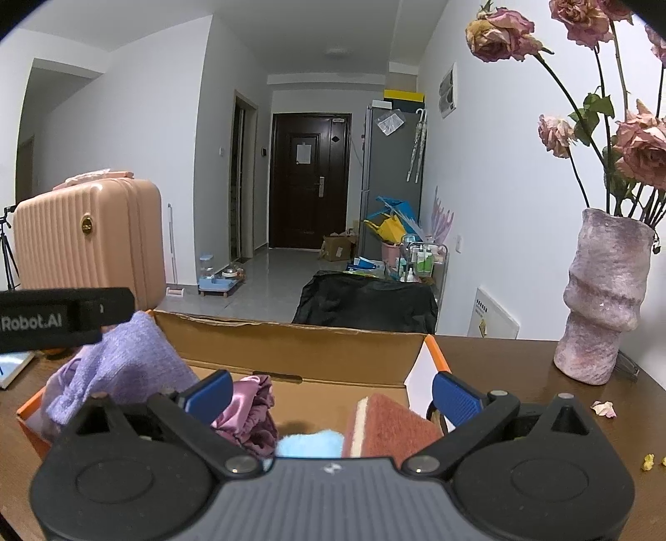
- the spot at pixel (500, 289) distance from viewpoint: 1.11 meters.
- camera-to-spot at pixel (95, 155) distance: 2.21 meters.
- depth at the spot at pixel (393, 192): 2.72 meters.
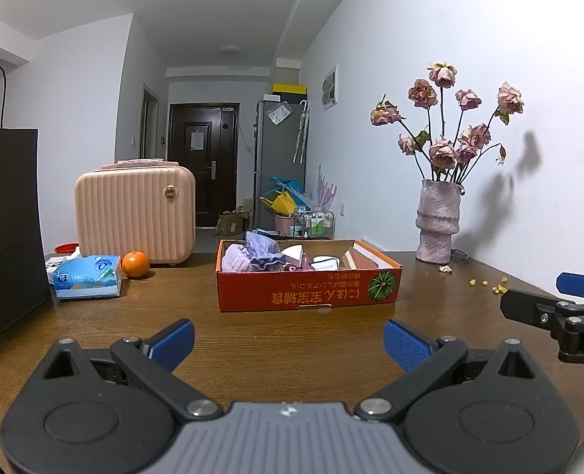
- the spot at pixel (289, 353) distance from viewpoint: 0.37 meters.
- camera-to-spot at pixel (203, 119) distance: 4.56 meters.
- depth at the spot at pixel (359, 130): 1.87 meters.
